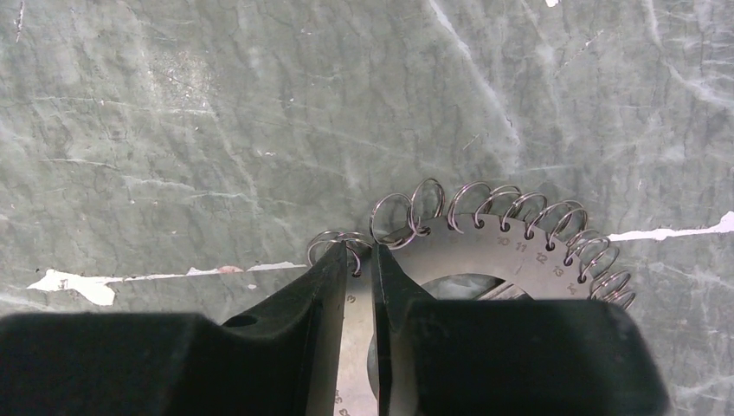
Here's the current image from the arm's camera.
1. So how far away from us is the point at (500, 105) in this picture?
~15.2 cm
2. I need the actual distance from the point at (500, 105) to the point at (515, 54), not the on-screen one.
~2.0 cm
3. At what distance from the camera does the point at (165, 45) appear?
~13.7 cm
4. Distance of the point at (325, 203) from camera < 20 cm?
yes
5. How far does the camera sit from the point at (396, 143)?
~15.3 cm
